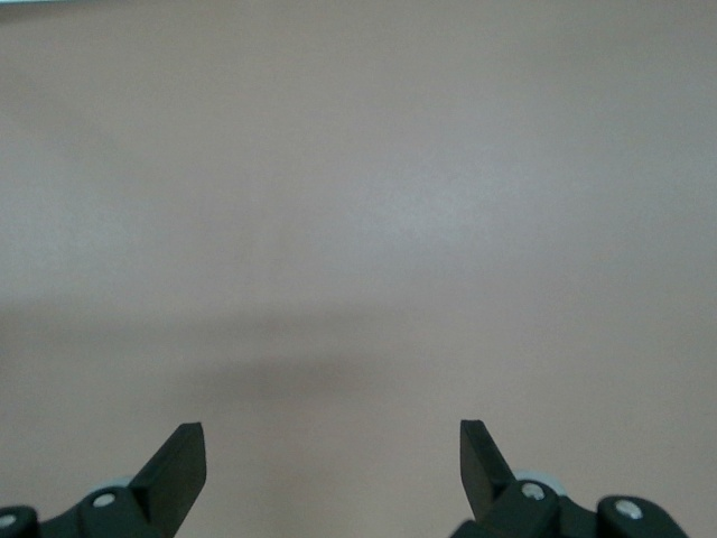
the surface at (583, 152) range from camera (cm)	59.2
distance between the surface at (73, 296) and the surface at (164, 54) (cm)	37.1
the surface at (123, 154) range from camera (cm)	61.3
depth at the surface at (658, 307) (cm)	59.9
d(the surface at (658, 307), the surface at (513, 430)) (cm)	26.5
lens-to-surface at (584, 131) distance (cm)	59.1
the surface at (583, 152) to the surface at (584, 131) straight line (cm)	2.9
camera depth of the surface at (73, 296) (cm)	62.5
